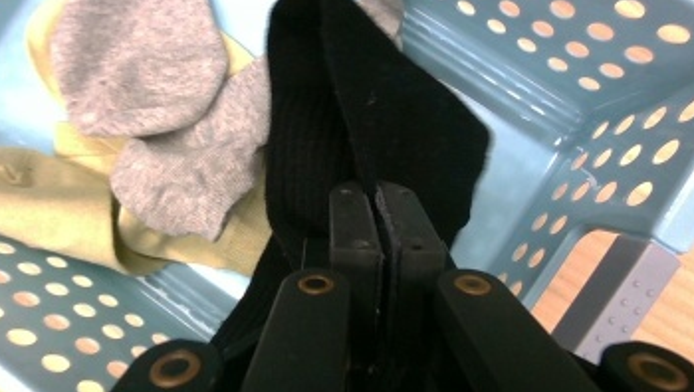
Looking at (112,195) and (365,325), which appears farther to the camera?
(112,195)

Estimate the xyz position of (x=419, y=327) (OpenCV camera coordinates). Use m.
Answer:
(0.013, 0.024, 0.080)

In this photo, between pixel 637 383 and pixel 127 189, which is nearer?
pixel 637 383

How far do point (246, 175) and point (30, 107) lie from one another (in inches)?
5.14

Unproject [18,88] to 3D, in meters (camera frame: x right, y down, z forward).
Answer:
(-0.168, -0.055, 0.212)

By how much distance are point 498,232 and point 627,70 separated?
8.2 cm

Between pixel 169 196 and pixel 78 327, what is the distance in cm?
6.0

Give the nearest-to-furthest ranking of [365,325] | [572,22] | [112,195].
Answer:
[365,325]
[572,22]
[112,195]

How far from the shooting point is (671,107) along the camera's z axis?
0.470ft

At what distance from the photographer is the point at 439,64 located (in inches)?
7.98

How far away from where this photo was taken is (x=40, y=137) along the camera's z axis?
211 mm

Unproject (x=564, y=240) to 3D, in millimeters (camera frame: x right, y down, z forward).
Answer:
(77, 16, 155)

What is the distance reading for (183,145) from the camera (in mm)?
183

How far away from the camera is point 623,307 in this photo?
0.392 ft

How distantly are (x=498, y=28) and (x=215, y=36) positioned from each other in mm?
126

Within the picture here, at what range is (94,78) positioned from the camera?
0.183 metres

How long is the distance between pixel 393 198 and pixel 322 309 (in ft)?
0.132

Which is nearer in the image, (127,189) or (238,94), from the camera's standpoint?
(127,189)

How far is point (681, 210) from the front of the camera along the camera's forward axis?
0.119m

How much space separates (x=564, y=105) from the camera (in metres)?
0.199

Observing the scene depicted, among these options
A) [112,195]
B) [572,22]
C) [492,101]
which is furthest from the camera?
[492,101]

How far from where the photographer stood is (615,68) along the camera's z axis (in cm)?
16.2

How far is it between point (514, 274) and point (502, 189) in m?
0.044
